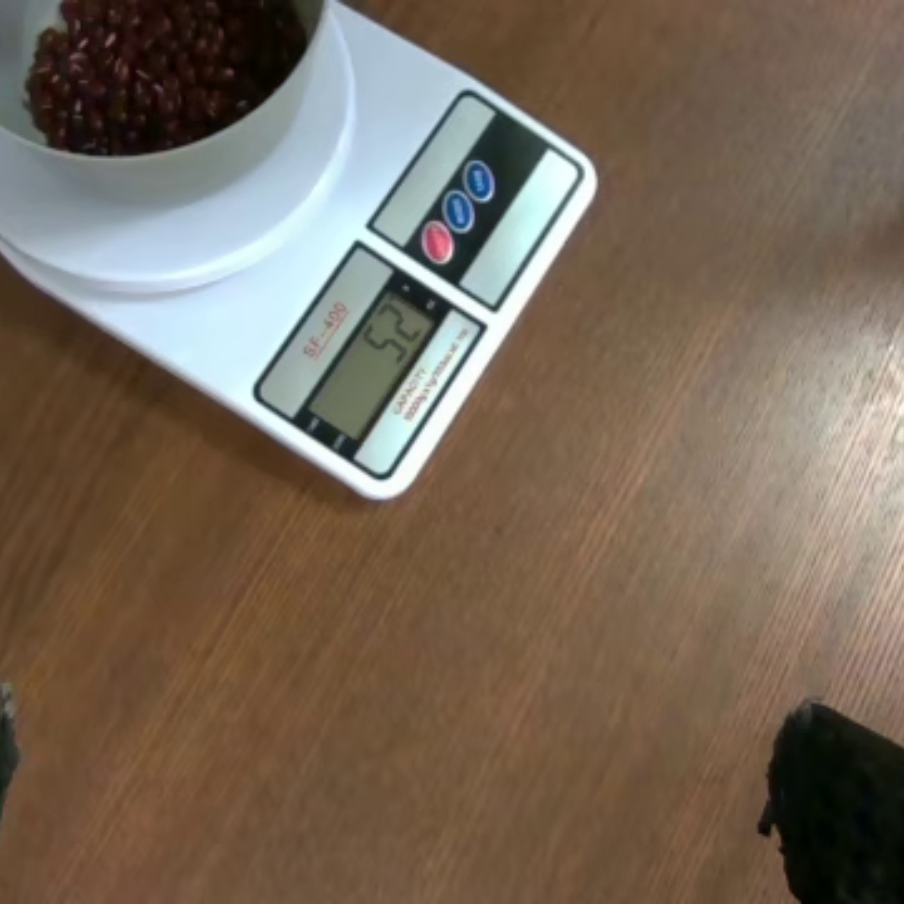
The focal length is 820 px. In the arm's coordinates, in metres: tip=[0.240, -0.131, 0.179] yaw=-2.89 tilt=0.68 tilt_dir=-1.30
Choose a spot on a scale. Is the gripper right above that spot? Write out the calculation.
Scale: at (317, 290)
Spot straight below the gripper: (409, 673)
Offset right in the image ≈ -0.034 m
Offset up in the image ≈ 0.130 m
Image right, in the arm's axes = (cos(yaw), sin(yaw)) = (cos(-2.89), sin(-2.89)) = (-0.969, -0.249)
Image up, in the arm's axes = (-sin(yaw), cos(yaw)) = (0.249, -0.969)
Move = offset right × image right + offset up × image up = -0.034 × (-0.969, -0.249) + 0.130 × (0.249, -0.969) = (0.065, -0.118) m
Target = tip + move = (0.240, -0.131) + (0.065, -0.118) = (0.305, -0.249) m
Length of the move = √(0.065² + (-0.118)²) = 0.135 m
Lined up (within 0.02 m)? 0.135 ≥ 0.02, so no
